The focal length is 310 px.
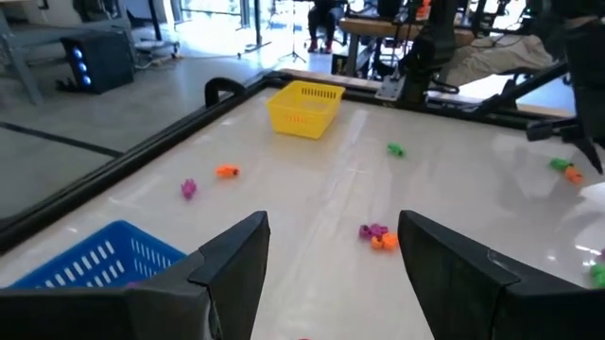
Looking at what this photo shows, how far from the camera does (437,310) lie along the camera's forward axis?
8.1 cm

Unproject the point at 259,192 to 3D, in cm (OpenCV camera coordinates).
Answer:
(-6.6, 2.9, 44.3)

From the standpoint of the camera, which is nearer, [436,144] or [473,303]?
[473,303]

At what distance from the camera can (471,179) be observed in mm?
481

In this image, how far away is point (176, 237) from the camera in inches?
14.39

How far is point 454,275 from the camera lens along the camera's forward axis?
0.239 feet

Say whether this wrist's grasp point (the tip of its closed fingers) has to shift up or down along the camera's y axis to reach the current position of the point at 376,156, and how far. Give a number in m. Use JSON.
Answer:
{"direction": "up", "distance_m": 0.046}

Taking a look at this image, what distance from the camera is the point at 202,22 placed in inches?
157.41

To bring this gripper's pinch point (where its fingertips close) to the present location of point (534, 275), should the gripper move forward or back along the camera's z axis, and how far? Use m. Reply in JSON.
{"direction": "back", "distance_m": 0.048}

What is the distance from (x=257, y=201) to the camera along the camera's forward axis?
0.42 metres

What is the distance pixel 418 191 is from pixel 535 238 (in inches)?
5.95

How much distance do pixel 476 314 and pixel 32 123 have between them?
299.0 cm

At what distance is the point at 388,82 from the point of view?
756 mm

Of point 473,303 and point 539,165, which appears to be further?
point 539,165

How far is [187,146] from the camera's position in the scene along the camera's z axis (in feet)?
1.80

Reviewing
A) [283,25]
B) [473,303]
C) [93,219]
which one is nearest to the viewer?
[473,303]

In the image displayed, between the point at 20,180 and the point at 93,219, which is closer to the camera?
the point at 93,219

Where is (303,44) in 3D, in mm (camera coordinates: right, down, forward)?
(-17, -1429, 3440)

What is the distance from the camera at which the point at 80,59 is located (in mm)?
2642

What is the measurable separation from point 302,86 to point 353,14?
133.4 cm

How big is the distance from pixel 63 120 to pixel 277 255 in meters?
2.68

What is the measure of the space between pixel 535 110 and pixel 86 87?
10.968 feet

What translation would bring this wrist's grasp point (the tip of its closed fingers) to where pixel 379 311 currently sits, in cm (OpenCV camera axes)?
(6.1, 11.4, 18.2)

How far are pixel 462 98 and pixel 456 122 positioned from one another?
0.07 metres

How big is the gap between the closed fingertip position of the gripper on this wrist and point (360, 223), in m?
0.29

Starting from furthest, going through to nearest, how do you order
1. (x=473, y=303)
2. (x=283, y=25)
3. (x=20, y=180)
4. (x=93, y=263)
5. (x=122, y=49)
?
(x=283, y=25) > (x=122, y=49) > (x=20, y=180) > (x=93, y=263) > (x=473, y=303)

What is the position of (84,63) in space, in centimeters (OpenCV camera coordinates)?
(-192.1, -94.1, 264.0)
